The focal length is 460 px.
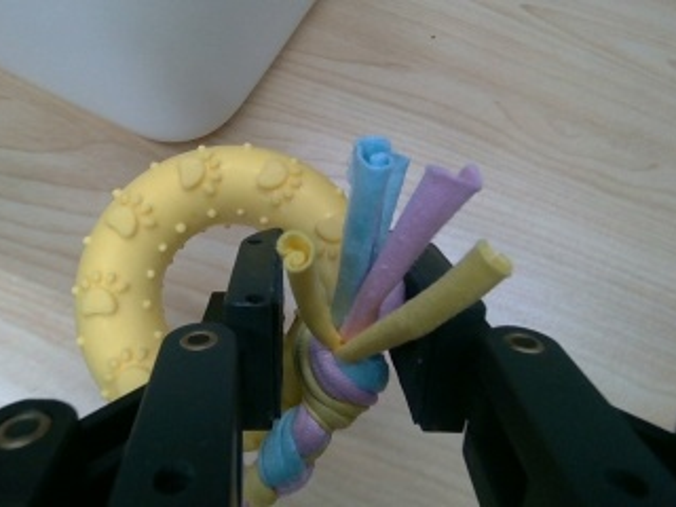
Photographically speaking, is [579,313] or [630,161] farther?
[630,161]

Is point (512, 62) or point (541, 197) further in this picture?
point (512, 62)

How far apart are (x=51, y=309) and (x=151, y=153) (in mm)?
77

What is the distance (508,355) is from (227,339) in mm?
44

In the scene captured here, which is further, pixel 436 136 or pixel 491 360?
pixel 436 136

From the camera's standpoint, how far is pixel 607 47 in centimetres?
23.8

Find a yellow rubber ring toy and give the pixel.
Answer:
[157, 243]

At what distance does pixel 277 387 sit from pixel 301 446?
1.8 centimetres

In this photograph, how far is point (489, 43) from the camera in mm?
232

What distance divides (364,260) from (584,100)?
0.200 m

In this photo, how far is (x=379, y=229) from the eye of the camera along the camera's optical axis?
0.243 ft

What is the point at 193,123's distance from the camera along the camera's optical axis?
177mm

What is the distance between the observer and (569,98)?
0.226 meters

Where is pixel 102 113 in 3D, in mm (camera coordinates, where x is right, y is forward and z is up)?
(-96, 178, 57)

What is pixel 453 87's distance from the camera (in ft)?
0.727

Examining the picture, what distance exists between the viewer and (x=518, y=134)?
21.7 cm

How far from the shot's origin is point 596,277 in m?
0.199

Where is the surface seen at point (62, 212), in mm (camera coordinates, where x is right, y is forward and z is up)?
(-116, 183, 17)
